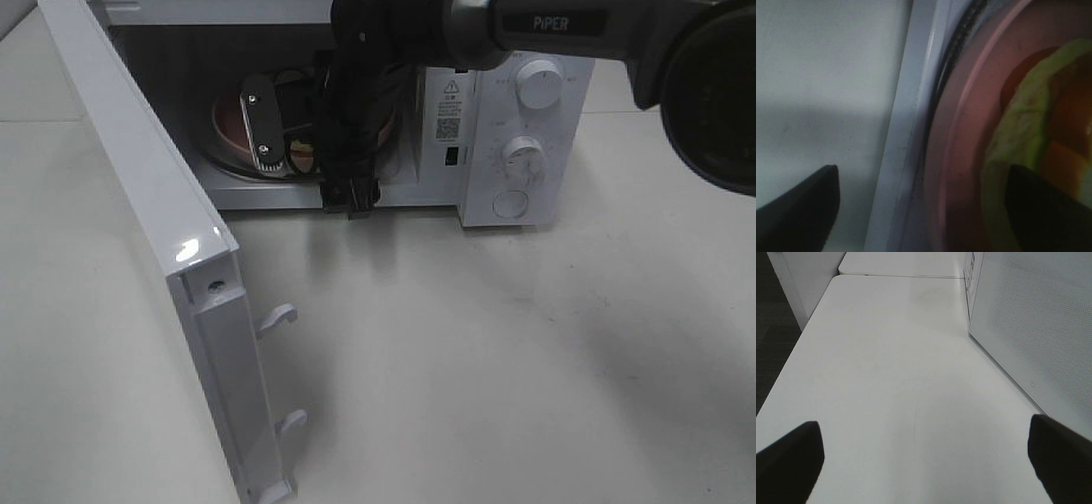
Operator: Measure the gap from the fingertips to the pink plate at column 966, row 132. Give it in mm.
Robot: 33 mm
